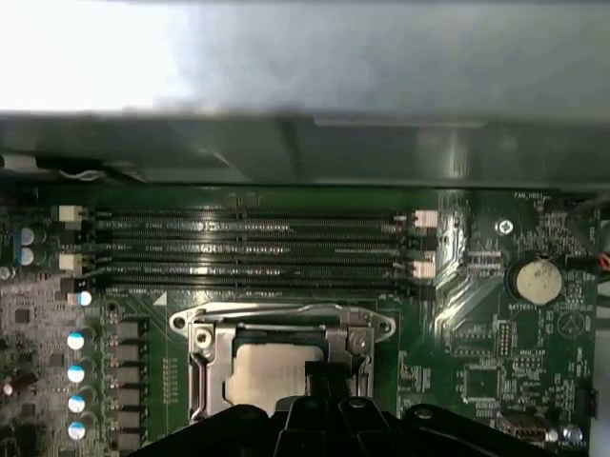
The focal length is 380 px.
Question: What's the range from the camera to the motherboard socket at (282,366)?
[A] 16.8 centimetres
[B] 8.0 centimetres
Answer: [A]

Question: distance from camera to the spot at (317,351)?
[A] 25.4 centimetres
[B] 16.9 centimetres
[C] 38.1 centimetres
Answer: [B]

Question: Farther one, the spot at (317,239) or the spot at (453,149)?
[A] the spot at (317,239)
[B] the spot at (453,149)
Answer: [A]

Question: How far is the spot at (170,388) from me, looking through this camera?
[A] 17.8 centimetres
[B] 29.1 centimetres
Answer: [A]

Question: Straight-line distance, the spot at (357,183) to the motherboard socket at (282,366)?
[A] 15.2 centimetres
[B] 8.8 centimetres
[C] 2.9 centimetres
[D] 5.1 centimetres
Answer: [B]

